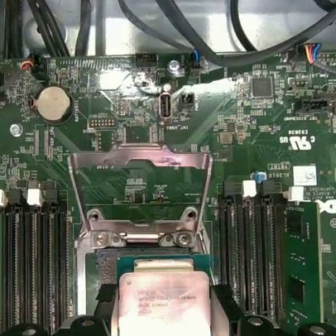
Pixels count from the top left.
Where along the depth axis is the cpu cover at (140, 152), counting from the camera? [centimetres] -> about 18.9 cm
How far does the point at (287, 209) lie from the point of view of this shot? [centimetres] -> about 18.0 cm
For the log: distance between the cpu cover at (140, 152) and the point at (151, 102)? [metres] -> about 0.031 m
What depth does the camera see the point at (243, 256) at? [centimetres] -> about 18.7 cm
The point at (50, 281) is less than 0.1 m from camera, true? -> no
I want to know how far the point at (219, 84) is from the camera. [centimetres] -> about 19.7 cm
